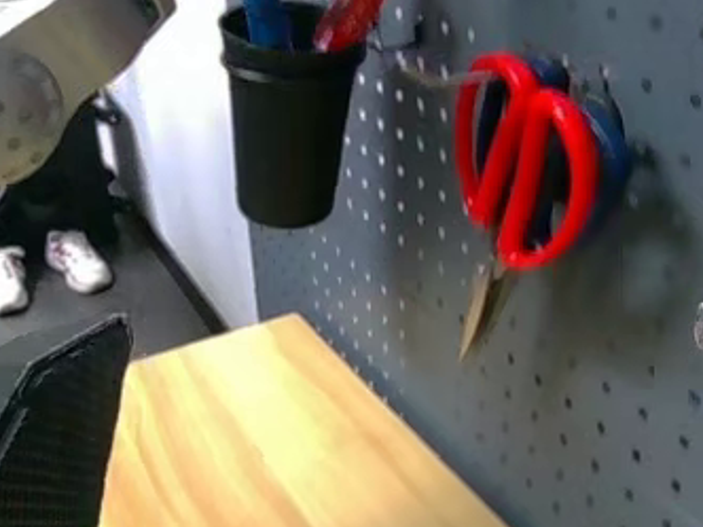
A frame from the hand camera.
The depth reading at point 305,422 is 60.5 cm.
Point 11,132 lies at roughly 30.1 cm from the camera.
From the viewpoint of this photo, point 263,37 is 42.1 cm away.
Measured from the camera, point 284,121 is 44.9 cm away.
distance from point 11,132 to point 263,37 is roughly 15.8 cm
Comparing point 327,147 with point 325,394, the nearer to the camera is point 327,147.
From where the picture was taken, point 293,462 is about 56.7 cm away.
